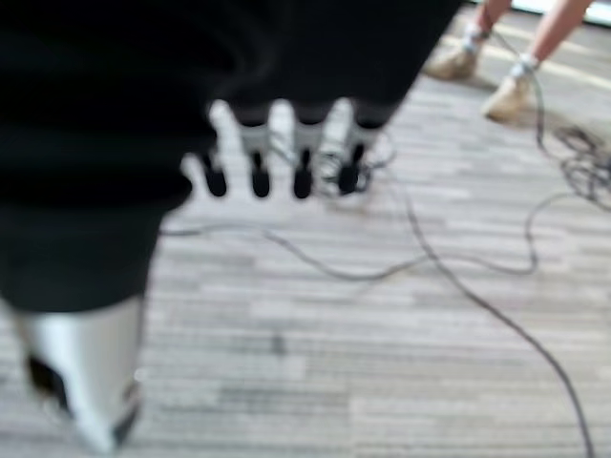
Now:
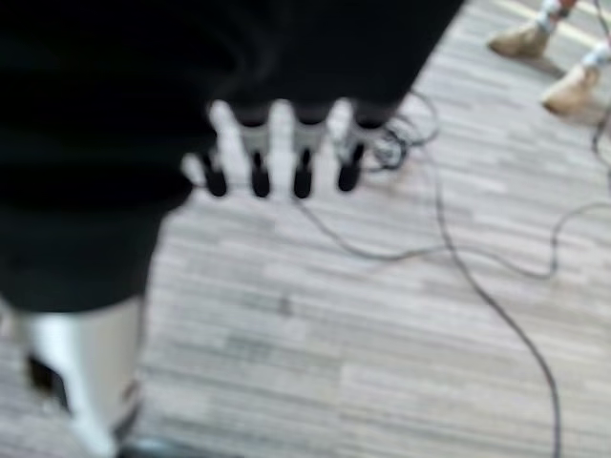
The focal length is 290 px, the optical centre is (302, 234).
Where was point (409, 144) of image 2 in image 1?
[370, 167]
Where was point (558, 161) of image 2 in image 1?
[511, 163]
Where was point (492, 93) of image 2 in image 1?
[438, 114]
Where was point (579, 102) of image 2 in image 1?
[517, 108]
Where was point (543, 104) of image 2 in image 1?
[485, 115]
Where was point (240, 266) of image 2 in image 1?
[224, 310]
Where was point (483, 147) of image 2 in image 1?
[441, 160]
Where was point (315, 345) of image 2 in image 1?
[317, 382]
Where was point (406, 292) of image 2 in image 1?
[399, 308]
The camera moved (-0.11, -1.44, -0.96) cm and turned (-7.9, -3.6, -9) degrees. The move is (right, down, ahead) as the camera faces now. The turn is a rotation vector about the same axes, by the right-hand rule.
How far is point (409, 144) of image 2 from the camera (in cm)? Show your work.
Same point in image 1: (370, 167)
Lens distortion: small
With the camera's turn undone = (370, 167) rotated by (7.9, 3.6, 9) degrees = (406, 136)
Parallax in y = 136 - 144 = -8 px, too small to triangulate
Estimated depth ≈ 63.1 cm
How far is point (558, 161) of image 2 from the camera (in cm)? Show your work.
Same point in image 1: (511, 163)
Lens distortion: small
With the camera's turn undone = (511, 163) rotated by (7.9, 3.6, 9) degrees = (562, 153)
Parallax in y = 153 - 161 = -8 px, too small to triangulate
Estimated depth ≈ 65.7 cm
